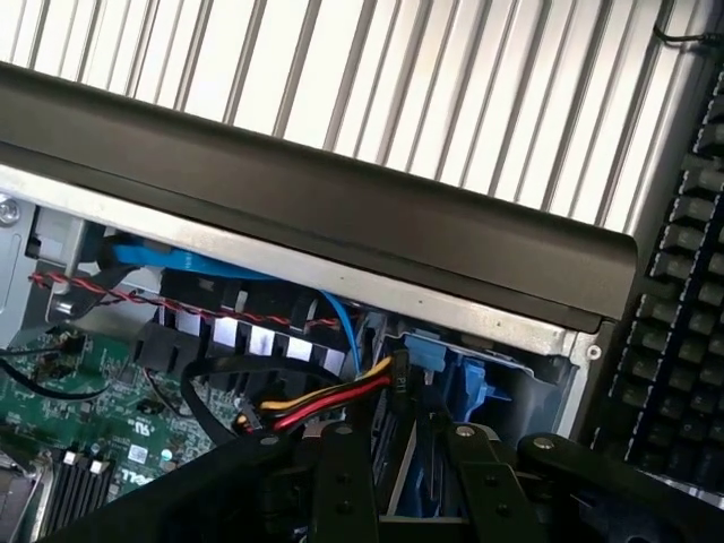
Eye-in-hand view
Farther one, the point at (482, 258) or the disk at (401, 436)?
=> disk at (401, 436)
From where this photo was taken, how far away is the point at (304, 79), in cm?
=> 33.3
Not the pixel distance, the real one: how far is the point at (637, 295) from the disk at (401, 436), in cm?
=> 21.5
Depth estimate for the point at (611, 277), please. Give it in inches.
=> 5.9
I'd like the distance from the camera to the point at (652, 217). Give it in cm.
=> 31.1
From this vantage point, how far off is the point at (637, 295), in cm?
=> 29.8
